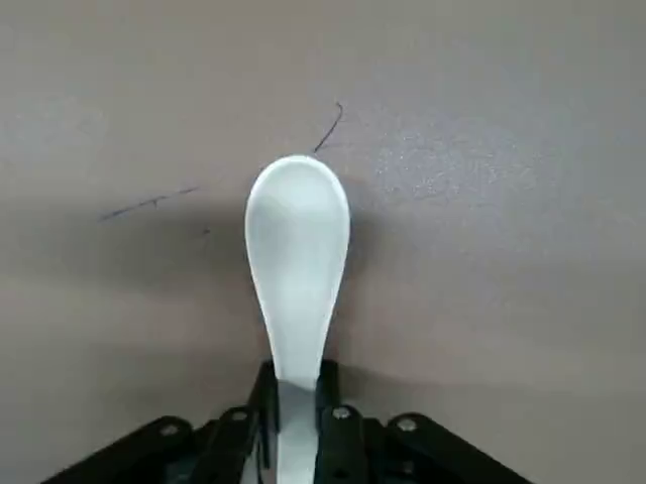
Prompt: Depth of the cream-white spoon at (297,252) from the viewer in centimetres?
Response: 13.7 cm

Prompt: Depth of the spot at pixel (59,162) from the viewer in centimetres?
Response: 14.7 cm

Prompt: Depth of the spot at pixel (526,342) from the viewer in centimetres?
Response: 15.1 cm

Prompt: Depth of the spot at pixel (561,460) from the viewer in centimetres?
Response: 15.6 cm

